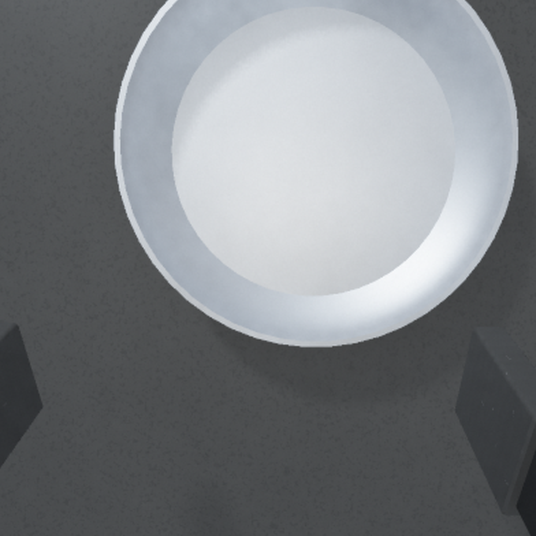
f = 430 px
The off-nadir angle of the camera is 8°.
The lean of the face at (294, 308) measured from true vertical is 51°.
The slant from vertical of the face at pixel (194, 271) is 43°.
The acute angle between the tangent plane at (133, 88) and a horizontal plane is 66°.
